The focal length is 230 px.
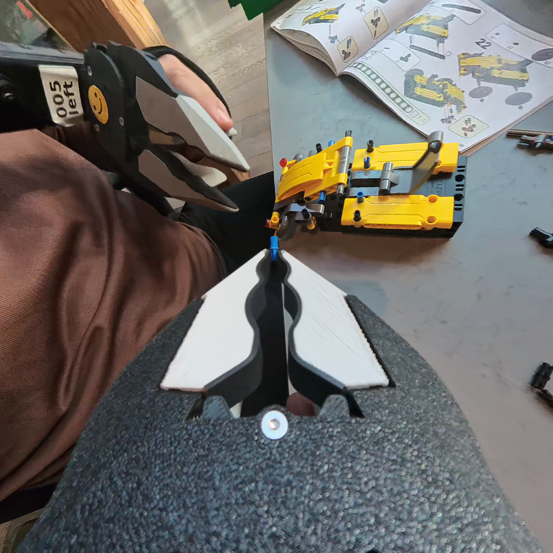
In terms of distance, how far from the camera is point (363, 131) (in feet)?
0.79

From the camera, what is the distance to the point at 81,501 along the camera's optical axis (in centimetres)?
4.3

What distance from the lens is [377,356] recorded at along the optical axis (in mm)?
72

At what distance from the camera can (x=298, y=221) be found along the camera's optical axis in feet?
0.66

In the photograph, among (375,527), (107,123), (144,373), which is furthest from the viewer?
(107,123)

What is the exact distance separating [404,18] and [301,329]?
1.263 ft

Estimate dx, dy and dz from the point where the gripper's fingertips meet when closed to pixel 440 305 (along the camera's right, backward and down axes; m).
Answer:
(0.121, -0.017, 0.035)

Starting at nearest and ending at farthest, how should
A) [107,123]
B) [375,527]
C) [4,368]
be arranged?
[375,527]
[4,368]
[107,123]

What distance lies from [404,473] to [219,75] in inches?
86.47

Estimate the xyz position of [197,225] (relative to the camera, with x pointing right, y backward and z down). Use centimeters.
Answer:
(-14.3, -42.2, -9.2)

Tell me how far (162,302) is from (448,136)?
0.31m

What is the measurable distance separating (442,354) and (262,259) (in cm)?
14.3

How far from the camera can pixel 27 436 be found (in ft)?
0.56

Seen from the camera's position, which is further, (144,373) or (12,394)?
(12,394)

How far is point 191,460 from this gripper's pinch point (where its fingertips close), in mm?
119

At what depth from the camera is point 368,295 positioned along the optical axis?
190mm

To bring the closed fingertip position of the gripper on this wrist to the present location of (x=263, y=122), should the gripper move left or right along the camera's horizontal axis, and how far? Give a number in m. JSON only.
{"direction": "left", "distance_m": 0.072}

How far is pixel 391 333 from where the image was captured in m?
0.08

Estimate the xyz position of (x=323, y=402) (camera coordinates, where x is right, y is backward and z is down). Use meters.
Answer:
(0.014, -0.070, 0.038)

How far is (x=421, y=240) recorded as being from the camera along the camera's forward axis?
0.19 m

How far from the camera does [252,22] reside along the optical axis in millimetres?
1690

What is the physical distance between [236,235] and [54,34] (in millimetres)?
4134

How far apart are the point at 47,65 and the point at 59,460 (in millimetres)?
308

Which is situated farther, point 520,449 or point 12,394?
point 12,394

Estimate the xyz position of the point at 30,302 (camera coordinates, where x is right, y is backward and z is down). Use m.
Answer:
(-0.180, -0.170, 0.019)

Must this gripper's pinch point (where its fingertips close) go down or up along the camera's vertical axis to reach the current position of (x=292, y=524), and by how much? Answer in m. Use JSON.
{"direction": "down", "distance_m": 0.055}
